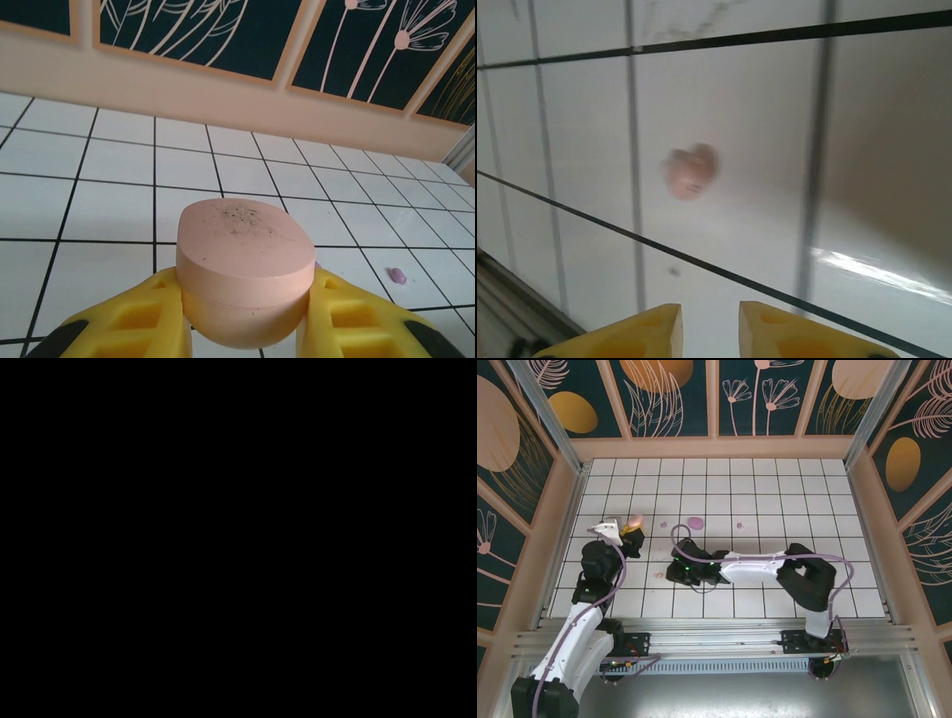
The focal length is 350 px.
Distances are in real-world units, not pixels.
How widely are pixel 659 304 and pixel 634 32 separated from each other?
145 mm

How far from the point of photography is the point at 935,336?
0.108 m

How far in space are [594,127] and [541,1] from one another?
8.9 cm

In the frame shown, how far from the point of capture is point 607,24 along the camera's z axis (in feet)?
0.592

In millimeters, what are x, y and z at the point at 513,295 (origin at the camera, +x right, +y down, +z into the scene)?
(-218, 126, 361)

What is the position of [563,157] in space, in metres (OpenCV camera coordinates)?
(-0.103, -0.015, 0.233)

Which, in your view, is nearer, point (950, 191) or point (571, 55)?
point (950, 191)

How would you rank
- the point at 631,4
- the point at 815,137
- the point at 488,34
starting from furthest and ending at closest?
the point at 488,34, the point at 631,4, the point at 815,137

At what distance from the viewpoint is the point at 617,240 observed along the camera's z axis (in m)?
0.210

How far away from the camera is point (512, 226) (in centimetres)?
31.9

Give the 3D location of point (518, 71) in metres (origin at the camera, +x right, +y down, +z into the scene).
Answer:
(-0.145, -0.079, 0.252)

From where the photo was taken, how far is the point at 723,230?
155mm

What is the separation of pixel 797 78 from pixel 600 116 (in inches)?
4.75

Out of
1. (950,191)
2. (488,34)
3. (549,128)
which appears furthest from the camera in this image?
(488,34)

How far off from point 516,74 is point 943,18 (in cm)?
26.8

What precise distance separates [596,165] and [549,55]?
79 millimetres

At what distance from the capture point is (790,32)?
12.1cm

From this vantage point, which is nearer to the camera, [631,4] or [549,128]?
[631,4]

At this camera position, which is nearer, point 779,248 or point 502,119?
point 779,248

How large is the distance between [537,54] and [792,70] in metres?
0.188

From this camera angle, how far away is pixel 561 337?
0.940 feet

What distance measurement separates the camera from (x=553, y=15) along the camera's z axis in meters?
0.210

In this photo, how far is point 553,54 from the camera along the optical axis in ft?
0.716
